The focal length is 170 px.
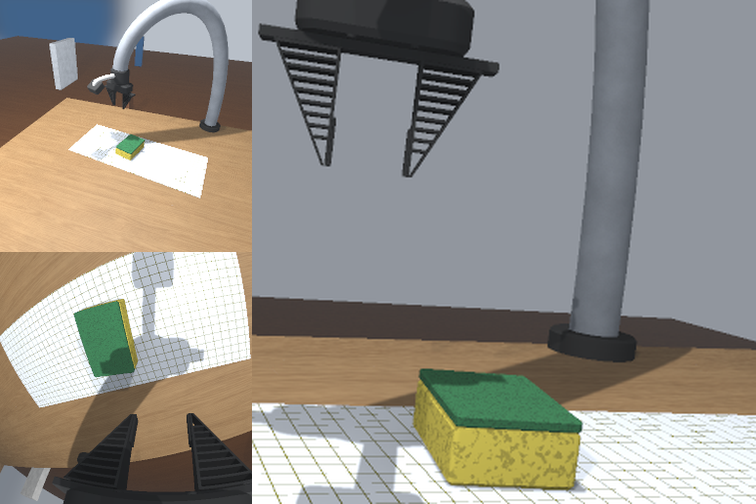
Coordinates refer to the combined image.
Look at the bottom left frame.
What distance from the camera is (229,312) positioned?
0.637 ft

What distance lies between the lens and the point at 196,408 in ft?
0.988

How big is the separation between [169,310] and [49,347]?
0.226 meters

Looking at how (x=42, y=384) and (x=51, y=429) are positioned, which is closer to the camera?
(x=42, y=384)

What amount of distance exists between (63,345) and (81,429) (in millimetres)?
223

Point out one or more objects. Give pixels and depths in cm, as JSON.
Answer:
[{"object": "sponge", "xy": [108, 338], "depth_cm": 22.5}]

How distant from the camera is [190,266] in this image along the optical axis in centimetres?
17.7

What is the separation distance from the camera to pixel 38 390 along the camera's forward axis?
373 millimetres

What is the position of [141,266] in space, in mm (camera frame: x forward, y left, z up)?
(195, -11, 151)

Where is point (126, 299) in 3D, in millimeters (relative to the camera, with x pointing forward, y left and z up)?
(225, 4, 111)

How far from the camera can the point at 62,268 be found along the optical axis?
219 mm

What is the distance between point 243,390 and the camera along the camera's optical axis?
256 mm

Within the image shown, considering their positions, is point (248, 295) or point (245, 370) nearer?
point (248, 295)

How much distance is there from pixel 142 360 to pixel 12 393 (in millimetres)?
389

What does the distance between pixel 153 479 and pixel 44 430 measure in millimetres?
1740

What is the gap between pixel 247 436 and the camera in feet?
3.627

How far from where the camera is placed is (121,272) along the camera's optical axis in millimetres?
205
